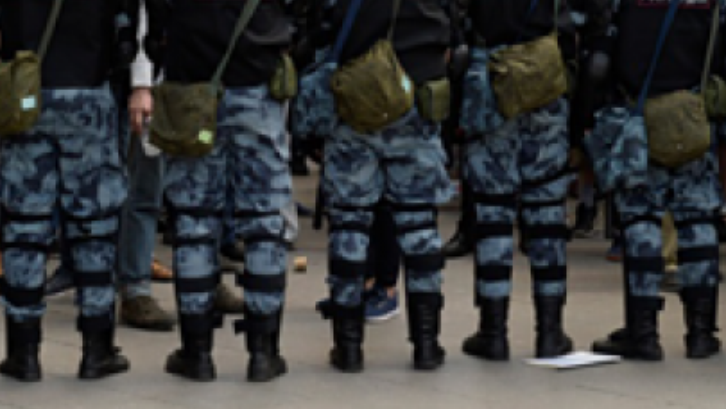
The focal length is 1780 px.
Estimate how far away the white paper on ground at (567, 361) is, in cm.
695.5
